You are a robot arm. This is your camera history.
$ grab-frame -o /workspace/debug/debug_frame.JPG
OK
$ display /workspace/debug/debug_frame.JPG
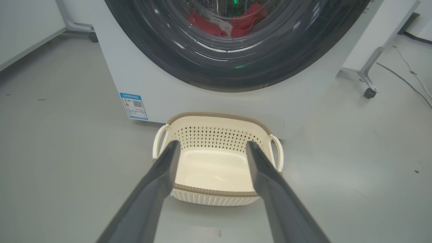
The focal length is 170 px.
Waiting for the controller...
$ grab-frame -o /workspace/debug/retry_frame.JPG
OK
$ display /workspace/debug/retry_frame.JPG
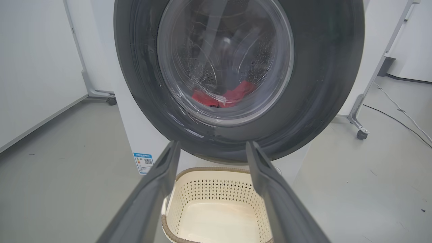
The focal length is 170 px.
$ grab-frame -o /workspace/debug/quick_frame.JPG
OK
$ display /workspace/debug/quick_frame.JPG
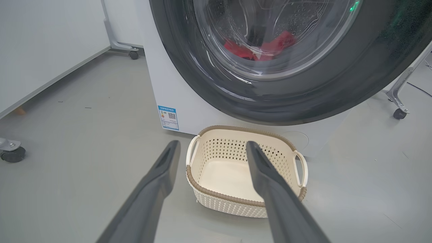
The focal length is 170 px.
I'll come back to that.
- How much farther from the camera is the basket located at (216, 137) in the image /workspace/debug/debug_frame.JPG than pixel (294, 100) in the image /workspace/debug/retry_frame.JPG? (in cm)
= 14.9
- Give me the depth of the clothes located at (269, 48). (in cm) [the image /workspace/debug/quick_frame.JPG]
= 44.2
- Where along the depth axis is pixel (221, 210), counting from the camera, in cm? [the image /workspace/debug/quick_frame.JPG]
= 43.2
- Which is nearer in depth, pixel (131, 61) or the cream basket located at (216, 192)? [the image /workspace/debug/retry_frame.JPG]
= pixel (131, 61)
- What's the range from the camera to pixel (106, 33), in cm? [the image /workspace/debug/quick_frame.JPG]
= 106.4
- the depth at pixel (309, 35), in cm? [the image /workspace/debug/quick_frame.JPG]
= 37.3
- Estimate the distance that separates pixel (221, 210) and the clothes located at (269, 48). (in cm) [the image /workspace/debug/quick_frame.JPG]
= 45.4
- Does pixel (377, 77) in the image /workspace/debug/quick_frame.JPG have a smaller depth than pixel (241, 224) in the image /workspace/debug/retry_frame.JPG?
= Yes.
